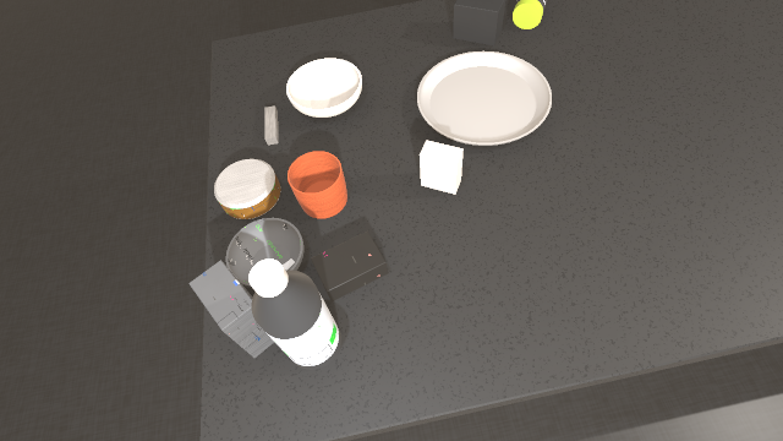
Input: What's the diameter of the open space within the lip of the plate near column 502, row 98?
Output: 7.7 inches
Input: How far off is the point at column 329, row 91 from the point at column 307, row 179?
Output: 7.5 inches
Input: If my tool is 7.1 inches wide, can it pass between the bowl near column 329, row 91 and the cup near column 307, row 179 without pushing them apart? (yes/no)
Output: no
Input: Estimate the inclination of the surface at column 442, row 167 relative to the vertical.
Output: 1 degree
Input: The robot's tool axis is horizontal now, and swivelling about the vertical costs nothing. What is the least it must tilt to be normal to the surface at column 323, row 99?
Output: 90 degrees
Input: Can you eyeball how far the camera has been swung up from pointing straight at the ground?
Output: 33 degrees
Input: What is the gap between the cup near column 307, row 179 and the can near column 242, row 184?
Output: 1.1 inches
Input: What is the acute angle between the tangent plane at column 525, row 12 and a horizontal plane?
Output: 90 degrees
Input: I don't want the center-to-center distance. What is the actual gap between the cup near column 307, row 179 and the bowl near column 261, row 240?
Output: 1.2 inches
